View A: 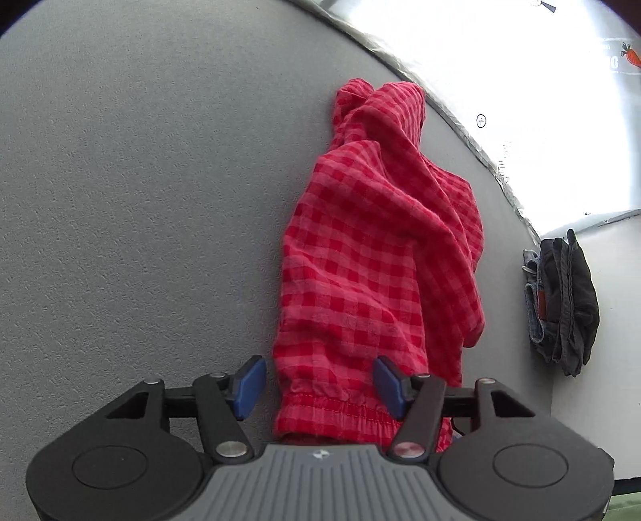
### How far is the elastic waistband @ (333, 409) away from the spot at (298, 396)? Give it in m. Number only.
0.019

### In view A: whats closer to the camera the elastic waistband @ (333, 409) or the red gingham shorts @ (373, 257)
elastic waistband

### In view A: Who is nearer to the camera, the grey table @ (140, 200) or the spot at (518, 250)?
grey table @ (140, 200)

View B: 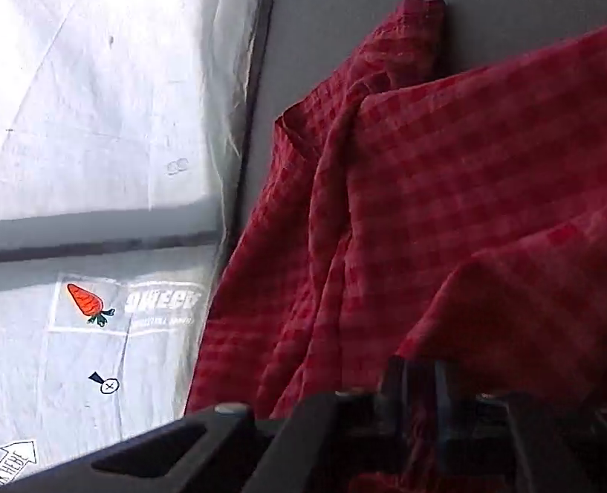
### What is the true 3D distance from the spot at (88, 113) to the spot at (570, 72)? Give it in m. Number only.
0.449

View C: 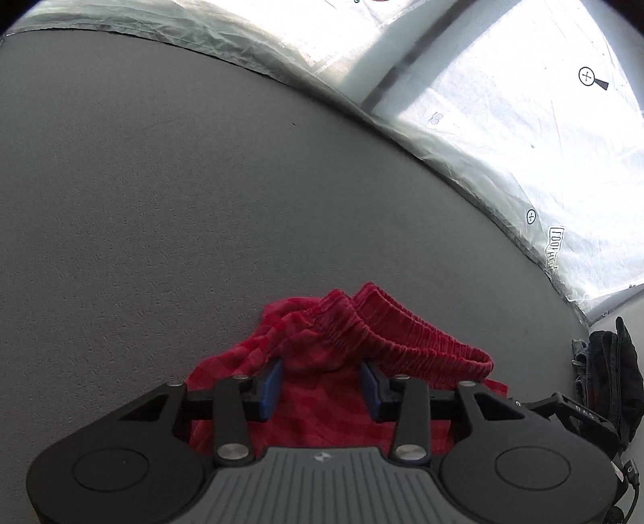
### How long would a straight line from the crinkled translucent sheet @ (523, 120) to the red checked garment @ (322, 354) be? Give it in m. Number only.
0.414

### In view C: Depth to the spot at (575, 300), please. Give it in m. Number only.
0.594

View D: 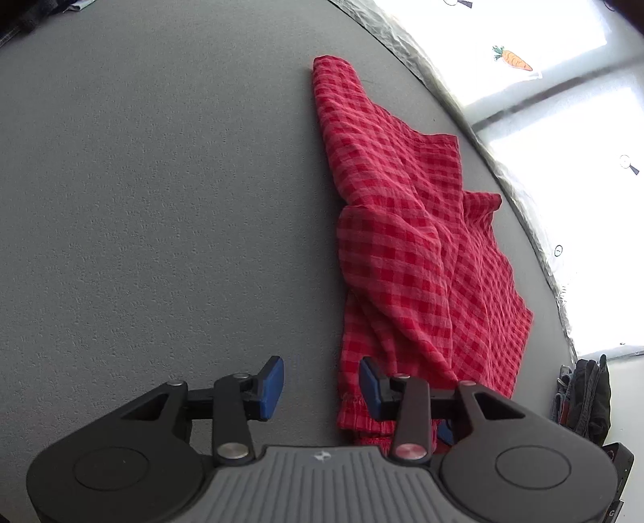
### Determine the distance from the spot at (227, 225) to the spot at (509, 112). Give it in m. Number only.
0.518

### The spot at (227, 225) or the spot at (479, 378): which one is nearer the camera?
spot at (227, 225)

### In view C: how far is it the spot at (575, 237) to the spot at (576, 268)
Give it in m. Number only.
0.108

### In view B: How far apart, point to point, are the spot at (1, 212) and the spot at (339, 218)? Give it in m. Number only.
0.376

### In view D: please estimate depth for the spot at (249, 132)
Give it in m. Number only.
0.216

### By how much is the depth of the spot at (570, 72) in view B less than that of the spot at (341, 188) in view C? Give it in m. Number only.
0.112

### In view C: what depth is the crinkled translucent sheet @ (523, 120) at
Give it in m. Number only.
0.292

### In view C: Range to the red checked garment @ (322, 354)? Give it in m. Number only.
0.143

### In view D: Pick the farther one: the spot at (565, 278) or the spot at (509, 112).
spot at (565, 278)

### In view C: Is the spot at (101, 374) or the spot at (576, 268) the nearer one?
spot at (101, 374)

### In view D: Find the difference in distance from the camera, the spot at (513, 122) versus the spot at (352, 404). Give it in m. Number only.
0.190

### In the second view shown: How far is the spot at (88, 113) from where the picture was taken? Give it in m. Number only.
0.491

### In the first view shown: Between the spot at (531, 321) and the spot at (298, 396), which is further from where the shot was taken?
spot at (531, 321)

